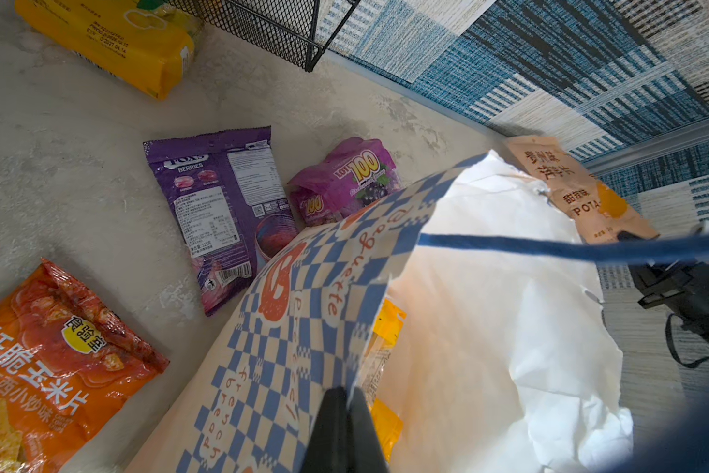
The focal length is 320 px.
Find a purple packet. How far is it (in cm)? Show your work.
Pixel: (214, 173)
Edge pixels: (179, 227), (282, 188)
Apparent span = sqrt((282 - 179)**2 + (227 - 188)**2) = 110 px
Real span ~ 11.6 cm
Depth = focal length * real span / apparent span = 320 * 11.6 / 110 = 33.7 cm
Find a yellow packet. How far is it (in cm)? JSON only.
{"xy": [73, 3], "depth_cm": 28.4}
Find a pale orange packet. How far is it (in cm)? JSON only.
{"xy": [582, 197], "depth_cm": 55.5}
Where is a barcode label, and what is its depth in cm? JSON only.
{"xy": [243, 269], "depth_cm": 33.8}
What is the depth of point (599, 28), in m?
0.48
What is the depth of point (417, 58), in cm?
54.8
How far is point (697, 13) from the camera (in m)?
0.46
